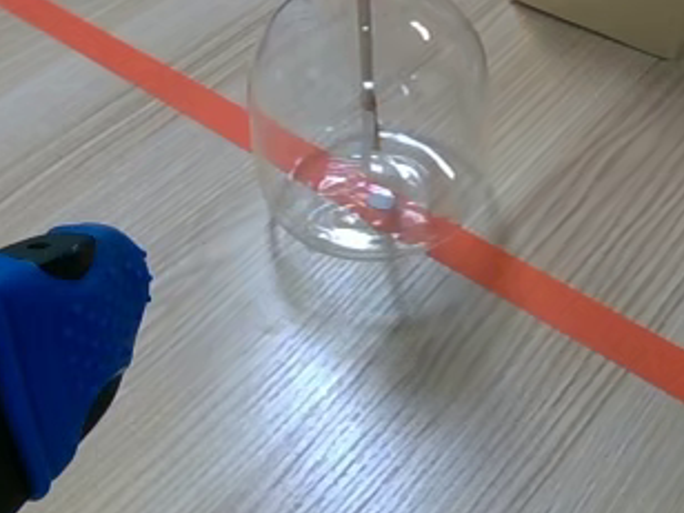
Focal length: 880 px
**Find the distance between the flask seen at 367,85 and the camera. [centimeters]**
Roughly 28.9 cm from the viewpoint.

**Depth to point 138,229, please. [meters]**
I'd estimate 0.371 m.

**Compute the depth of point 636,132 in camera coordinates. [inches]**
Somewhere near 15.1 in.

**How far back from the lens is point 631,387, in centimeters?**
Depth: 29.9 cm.

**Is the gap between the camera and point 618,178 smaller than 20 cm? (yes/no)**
No.

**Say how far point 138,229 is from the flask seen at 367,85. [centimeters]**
Estimated: 13.1 cm.

